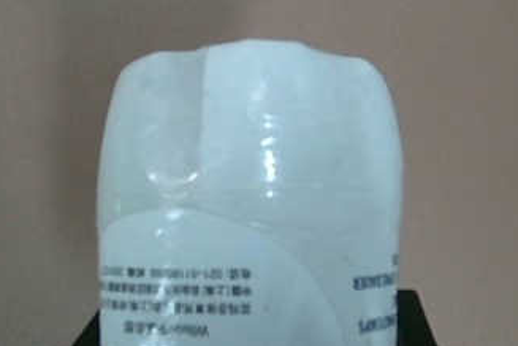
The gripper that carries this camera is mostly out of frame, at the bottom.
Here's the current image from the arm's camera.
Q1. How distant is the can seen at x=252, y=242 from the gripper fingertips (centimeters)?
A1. 6.1 centimeters

